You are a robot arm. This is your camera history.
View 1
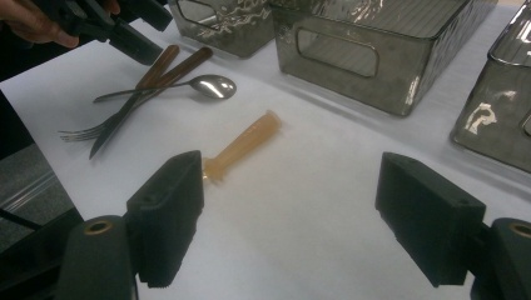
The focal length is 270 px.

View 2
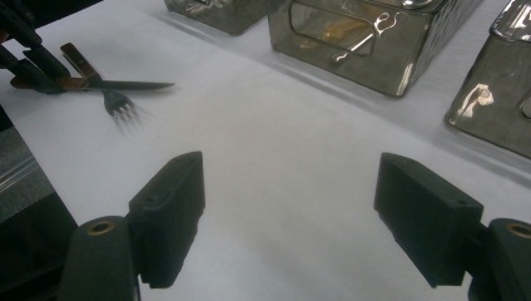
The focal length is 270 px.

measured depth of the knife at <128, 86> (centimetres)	28.6
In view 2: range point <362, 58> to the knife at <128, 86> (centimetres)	23.3
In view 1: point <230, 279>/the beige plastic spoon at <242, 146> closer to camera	point <230, 279>
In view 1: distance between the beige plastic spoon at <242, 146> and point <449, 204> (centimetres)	18.7
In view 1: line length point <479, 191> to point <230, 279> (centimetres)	18.2
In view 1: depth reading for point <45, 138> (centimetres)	30.2
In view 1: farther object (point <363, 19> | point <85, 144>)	point <363, 19>
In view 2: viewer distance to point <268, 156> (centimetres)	21.6
